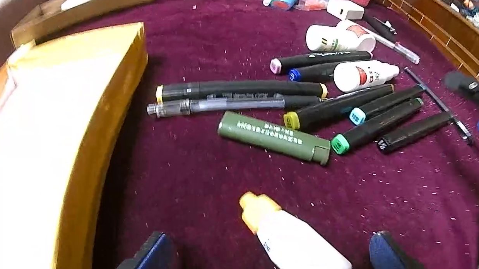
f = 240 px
If this photo were flipped upside down, would the orange cap @ (258, 211) appear below the green tube?
No.
If a level laser beam moves upward across the image from its bottom, which of the green tube or the orange cap @ (258, 211) does it cross first?
The orange cap.
